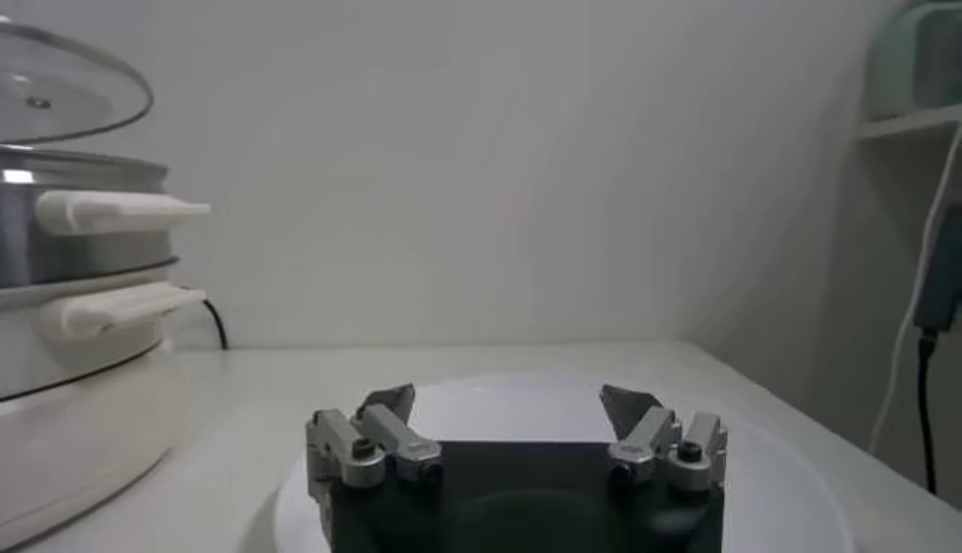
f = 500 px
Quick one: the white handle at <75, 212> or the white plate, which is farther out from the camera?
I think the white plate.

For a two-finger grasp, how wide is the white handle at <75, 212>? (in centimeters) A rough figure will do.
2 cm or so.

